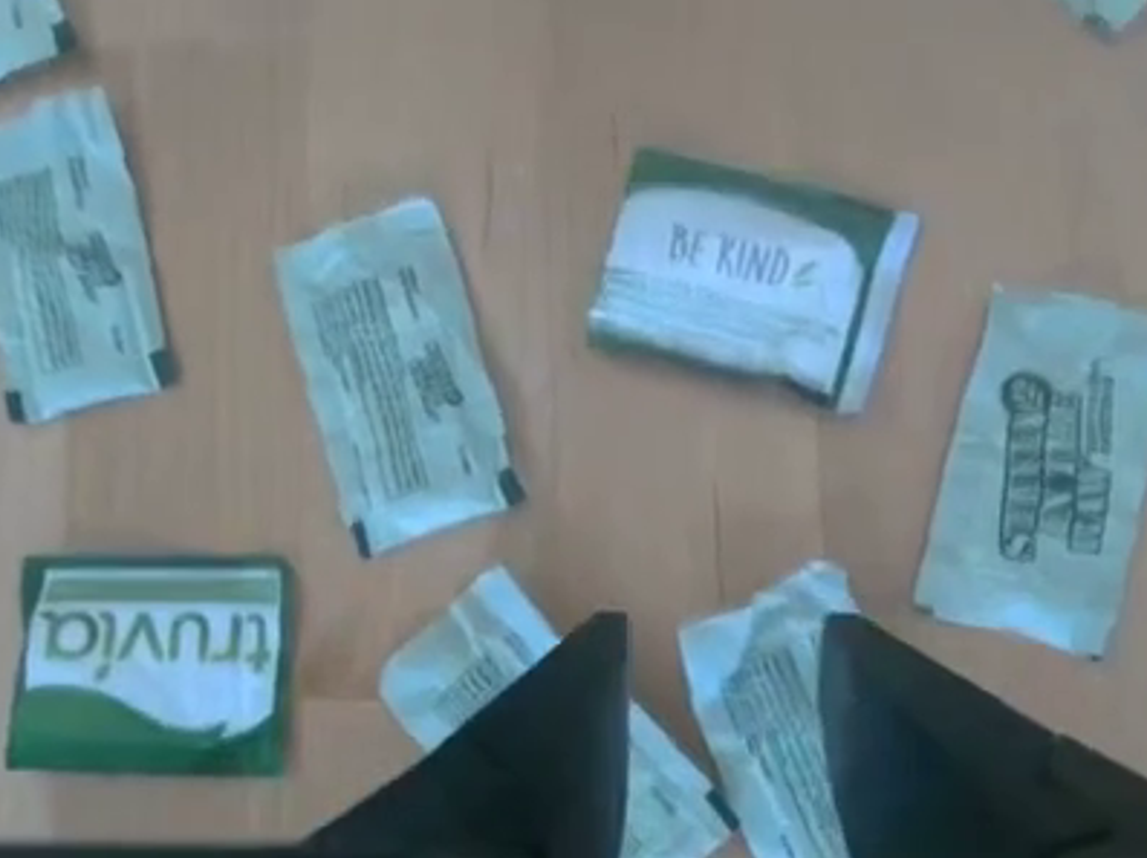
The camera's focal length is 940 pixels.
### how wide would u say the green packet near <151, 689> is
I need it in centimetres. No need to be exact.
roughly 5 centimetres

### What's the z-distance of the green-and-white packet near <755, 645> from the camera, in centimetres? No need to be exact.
roughly 16 centimetres

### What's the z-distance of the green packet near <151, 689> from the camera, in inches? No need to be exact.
roughly 7 inches

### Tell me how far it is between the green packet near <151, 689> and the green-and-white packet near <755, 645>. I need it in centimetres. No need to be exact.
roughly 11 centimetres

